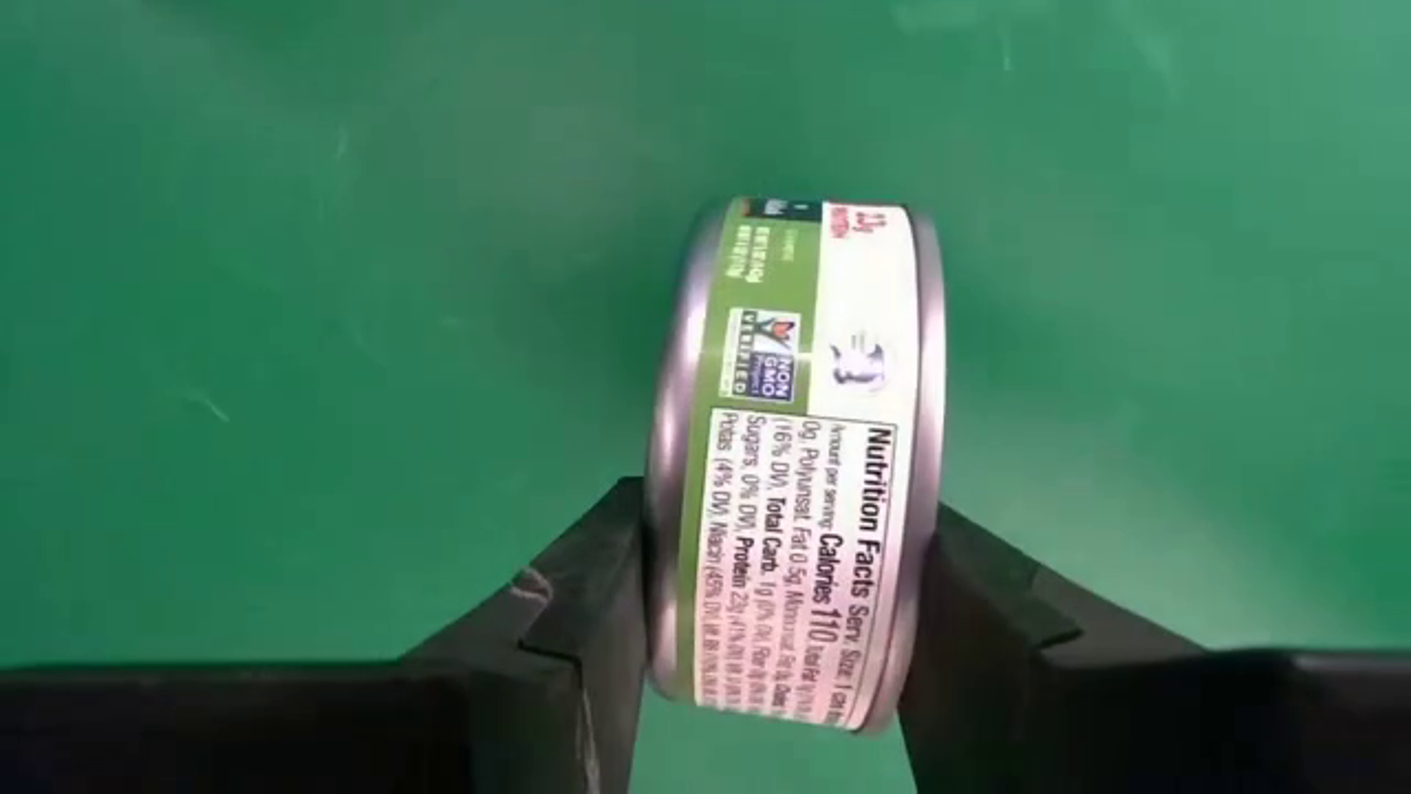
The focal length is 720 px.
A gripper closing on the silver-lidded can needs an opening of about 0.034 metres.
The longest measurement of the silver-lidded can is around 0.070 metres.
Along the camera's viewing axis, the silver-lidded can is 0.084 metres out.
